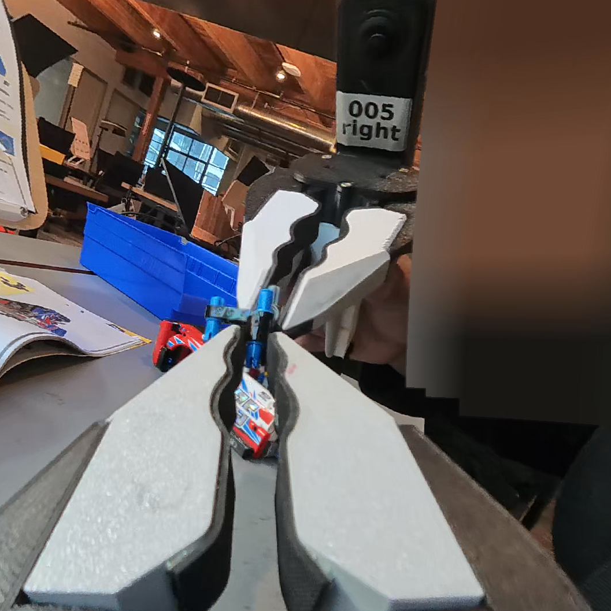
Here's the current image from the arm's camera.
depth from camera for the blue bin seen at (147, 268)
Give it in millimeters. No need to be exact. The depth is 680 mm.
depth from camera for pixel (22, 536)
Give it in millimeters. No need to be exact. The depth is 62 mm.
depth from camera for pixel (410, 483)
Give it in millimeters. No need to be exact. The depth is 80 mm.
depth from camera for pixel (232, 355)
Give it in millimeters. No need to be exact. The depth is 117 mm.
depth from camera for pixel (61, 314)
Give it in millimeters. No need to be exact. The depth is 486 mm.
depth from camera for pixel (48, 594)
Give it in millimeters. No need to be exact. The depth is 55 mm.
Let me know the depth of pixel (108, 242). Give it in millimeters. No need to be exact. Around 742 mm.
